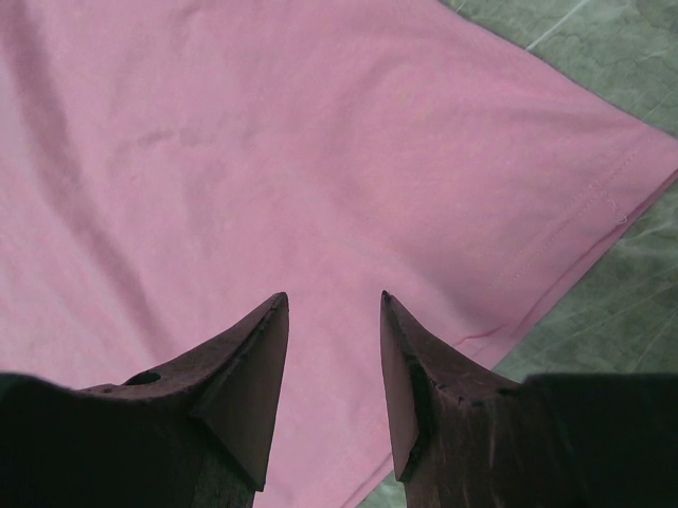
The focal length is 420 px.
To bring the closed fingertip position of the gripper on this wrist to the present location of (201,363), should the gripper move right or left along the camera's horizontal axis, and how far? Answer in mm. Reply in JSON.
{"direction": "left", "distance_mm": 25}

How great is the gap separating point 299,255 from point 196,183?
0.225 feet

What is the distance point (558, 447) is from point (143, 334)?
27.7 centimetres

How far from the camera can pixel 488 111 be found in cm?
18.5

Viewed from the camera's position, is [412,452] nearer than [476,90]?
Yes

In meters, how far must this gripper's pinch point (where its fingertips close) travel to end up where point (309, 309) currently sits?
0.09

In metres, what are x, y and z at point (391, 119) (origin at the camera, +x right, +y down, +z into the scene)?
(0.021, -0.062, 0.195)

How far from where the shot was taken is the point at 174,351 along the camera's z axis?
262mm

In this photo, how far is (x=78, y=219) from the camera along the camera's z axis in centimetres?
25.1

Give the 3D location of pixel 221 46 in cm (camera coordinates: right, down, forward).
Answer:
(-6.2, -10.1, 20.3)

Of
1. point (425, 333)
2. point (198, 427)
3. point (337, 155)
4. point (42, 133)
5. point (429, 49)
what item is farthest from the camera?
point (42, 133)

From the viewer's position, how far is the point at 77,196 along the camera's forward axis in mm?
246

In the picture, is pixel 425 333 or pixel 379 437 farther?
pixel 379 437

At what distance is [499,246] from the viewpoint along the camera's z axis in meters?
0.20

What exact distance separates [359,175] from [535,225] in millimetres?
86

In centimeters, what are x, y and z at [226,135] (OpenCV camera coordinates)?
(-6.3, -6.0, 21.5)

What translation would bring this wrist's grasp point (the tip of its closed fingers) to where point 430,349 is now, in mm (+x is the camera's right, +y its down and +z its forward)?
(24, 3, -56)

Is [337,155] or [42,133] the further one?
[42,133]

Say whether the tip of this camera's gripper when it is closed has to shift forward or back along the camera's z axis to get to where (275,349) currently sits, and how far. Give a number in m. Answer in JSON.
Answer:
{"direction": "back", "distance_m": 0.021}

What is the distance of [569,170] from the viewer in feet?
0.60

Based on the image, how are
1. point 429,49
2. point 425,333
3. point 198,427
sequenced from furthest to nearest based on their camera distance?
1. point 429,49
2. point 425,333
3. point 198,427

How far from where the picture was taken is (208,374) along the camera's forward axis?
0.08 metres

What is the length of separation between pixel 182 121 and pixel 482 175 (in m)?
0.15

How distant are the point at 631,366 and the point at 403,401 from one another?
17.1cm

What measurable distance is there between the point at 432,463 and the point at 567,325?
0.562ft

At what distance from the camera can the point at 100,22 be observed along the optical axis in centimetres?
21.4

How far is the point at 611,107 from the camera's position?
0.570ft
